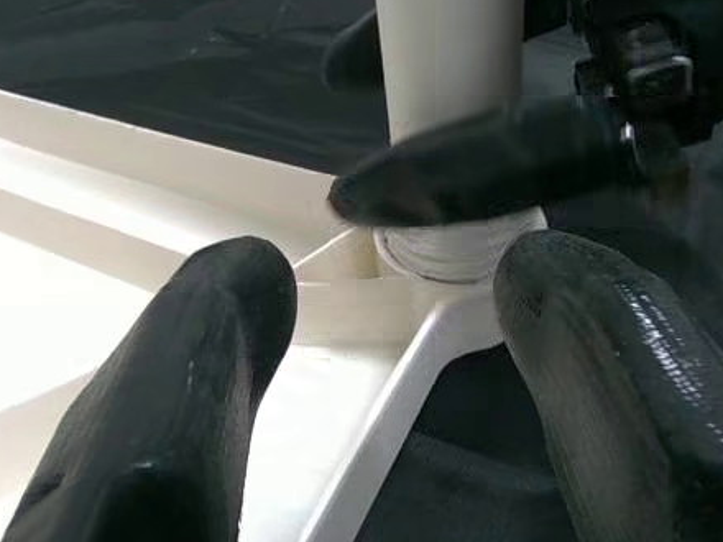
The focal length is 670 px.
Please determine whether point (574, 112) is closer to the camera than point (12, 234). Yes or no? Yes
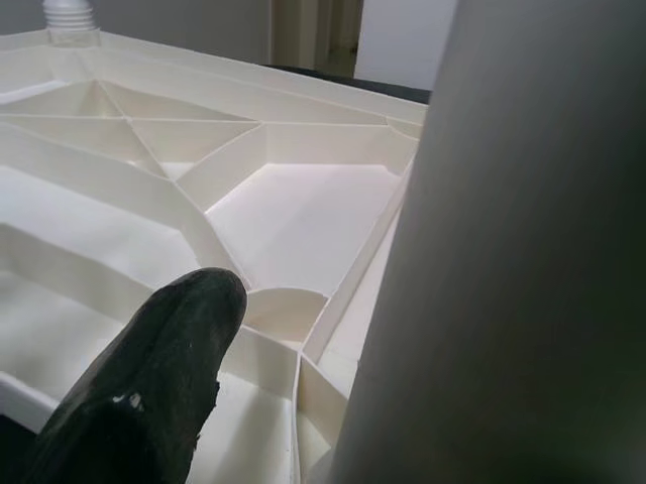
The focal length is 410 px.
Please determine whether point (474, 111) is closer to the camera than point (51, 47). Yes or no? Yes
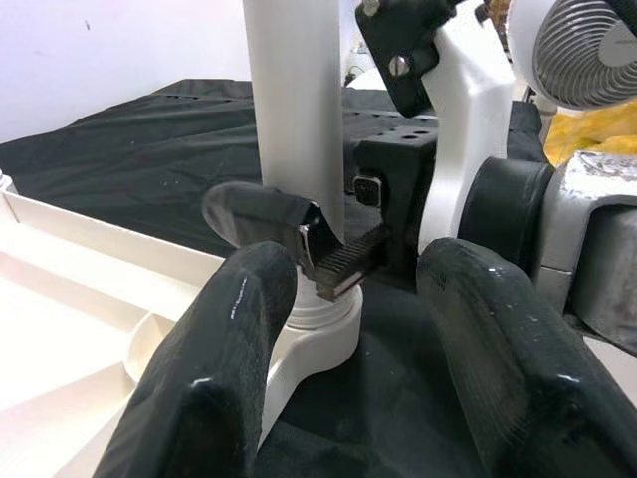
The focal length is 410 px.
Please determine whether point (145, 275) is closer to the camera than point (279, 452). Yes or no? No
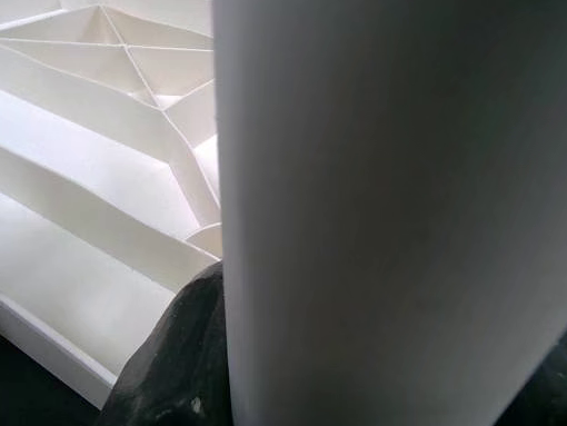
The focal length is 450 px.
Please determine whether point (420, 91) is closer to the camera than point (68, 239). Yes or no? Yes
